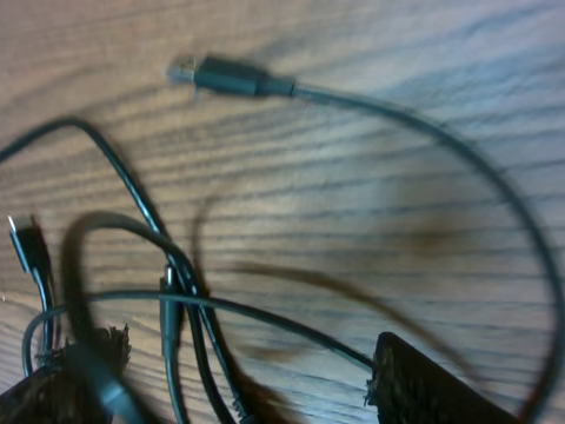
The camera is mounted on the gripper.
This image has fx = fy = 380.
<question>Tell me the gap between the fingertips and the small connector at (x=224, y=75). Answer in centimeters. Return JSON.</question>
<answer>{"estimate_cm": 9.8}</answer>
